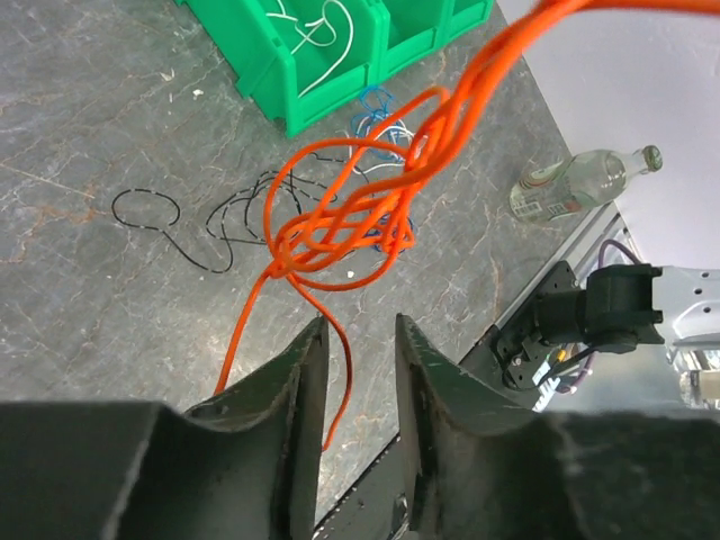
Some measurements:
Operator: Let me know the depth of point [703, 73].
(A) 0.135 m
(B) 0.277 m
(C) 0.569 m
Robot: (C)
Operator: What is the direct line distance between point [422, 50] and the desk located at [79, 124]?
(A) 0.341 m
(B) 0.160 m
Robot: (A)
Operator: Less than 0.7 m between the lens and the desk located at [79, 124]?
(A) Yes
(B) No
Robot: (A)
Operator: State how much farther from the camera point [422, 50] is than point [219, 115].
(A) 0.054 m
(B) 0.106 m
Robot: (B)
